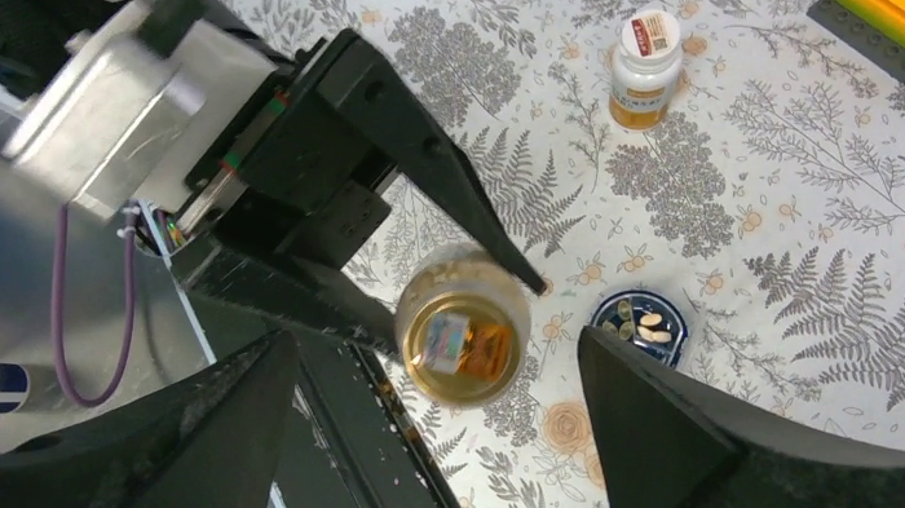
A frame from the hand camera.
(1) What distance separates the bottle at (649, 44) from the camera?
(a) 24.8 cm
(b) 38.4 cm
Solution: b
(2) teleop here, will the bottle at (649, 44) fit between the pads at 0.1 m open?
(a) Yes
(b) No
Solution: a
